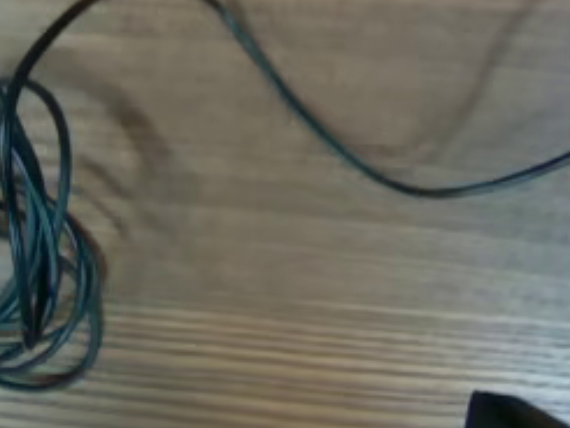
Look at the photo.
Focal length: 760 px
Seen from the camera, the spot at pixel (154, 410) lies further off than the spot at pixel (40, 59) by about 6.7 cm.
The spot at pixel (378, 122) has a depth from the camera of 28.5 cm.
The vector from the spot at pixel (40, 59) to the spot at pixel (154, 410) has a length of 16.1 cm.
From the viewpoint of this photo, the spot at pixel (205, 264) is 30.5 cm away.
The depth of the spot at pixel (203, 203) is 29.4 cm.
